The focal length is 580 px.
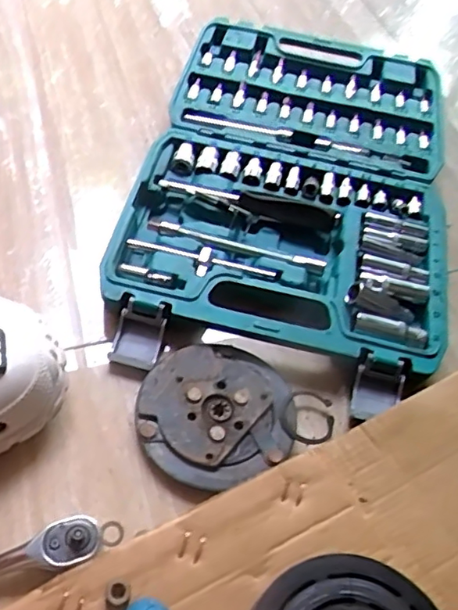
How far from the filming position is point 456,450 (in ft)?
1.211

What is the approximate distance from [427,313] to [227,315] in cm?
14.8

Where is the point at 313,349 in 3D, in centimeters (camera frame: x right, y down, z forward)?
(5.8, 3.0, 40.1)

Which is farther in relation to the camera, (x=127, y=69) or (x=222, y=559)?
(x=127, y=69)

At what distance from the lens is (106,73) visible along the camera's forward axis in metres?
0.601

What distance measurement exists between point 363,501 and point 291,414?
2.77 inches

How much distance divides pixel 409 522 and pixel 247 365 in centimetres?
14.0

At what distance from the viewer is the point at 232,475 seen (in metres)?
0.351

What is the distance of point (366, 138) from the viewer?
1.809 ft

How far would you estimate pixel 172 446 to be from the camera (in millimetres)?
355

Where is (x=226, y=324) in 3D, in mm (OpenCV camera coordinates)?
(-2, 14, 398)

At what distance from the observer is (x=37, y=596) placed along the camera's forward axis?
0.293m

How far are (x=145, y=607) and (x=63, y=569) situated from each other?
2.05 inches

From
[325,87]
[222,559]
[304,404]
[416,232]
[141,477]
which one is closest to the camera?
[222,559]

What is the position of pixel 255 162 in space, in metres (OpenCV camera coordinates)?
(0.022, -0.120, 0.498)

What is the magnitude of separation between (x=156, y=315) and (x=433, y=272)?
0.213 meters

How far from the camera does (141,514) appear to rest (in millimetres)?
340

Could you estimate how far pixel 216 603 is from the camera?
0.303 m

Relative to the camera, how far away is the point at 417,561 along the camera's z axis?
0.334 m

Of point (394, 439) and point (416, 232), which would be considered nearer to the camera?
point (394, 439)

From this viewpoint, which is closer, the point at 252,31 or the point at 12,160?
the point at 12,160

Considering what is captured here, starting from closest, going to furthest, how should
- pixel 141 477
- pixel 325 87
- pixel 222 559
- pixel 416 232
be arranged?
pixel 222 559 < pixel 141 477 < pixel 416 232 < pixel 325 87

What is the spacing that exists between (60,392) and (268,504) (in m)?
0.142
